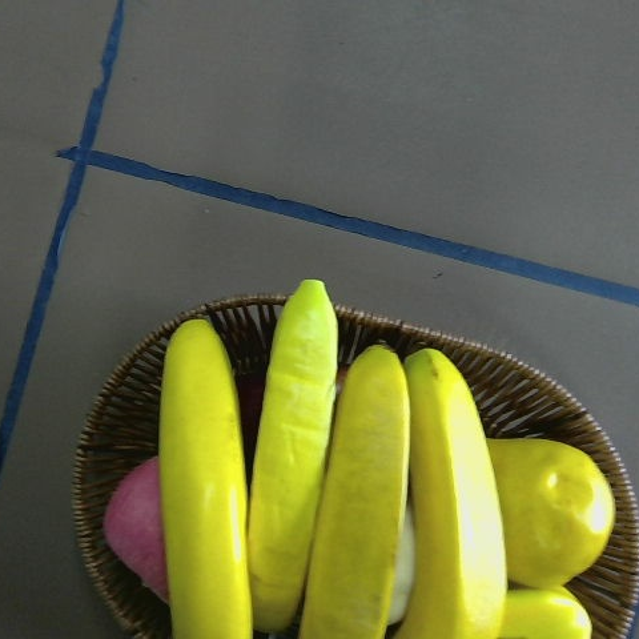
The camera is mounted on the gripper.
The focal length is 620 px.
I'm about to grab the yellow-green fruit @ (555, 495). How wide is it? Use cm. 5.6 centimetres
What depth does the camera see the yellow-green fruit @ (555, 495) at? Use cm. 29.4 centimetres
